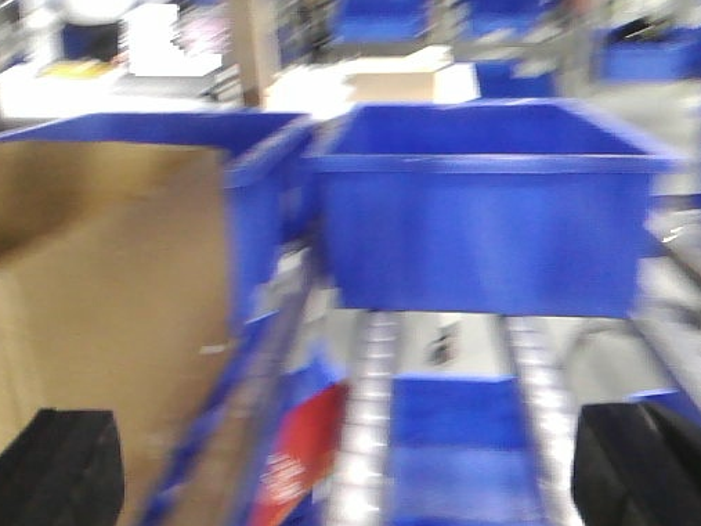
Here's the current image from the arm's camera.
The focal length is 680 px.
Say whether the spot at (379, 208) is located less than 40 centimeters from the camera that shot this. No.
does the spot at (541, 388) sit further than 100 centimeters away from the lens No.
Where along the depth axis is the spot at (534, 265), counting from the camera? 70.9 centimeters.
